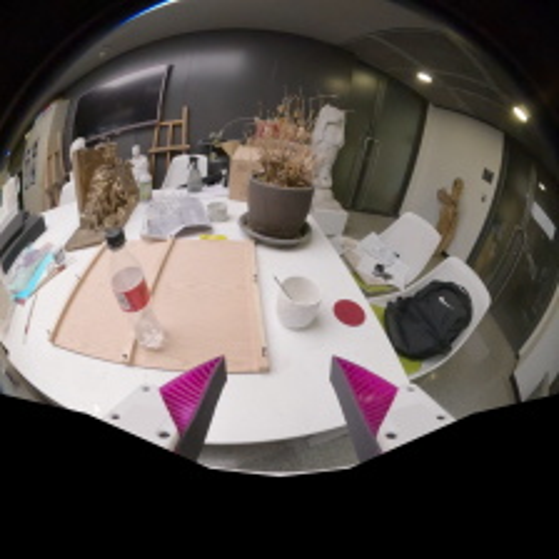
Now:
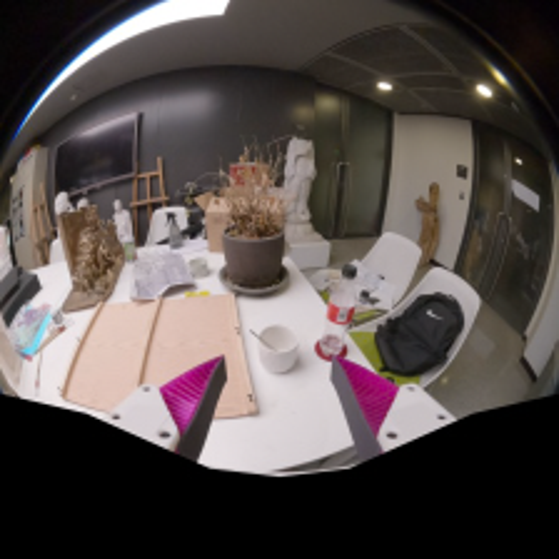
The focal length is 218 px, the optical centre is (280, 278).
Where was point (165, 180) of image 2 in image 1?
[189, 130]
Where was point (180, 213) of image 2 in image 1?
[202, 160]
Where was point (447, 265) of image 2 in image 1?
[458, 262]
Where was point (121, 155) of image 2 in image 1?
[144, 105]
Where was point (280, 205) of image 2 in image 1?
[313, 160]
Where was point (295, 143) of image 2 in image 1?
[328, 110]
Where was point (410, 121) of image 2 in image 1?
[444, 115]
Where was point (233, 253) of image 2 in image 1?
[258, 198]
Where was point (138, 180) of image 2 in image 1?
[160, 128]
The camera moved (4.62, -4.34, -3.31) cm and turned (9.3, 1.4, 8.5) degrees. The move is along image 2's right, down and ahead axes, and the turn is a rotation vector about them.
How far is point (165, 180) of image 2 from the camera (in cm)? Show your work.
Match in image 1: (189, 130)
Lens distortion: too large to triangulate
Estimated depth ~ 219.0 cm
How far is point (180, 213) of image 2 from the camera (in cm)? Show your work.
Match in image 1: (202, 160)
Lens distortion: too large to triangulate
Estimated depth ~ 178.1 cm
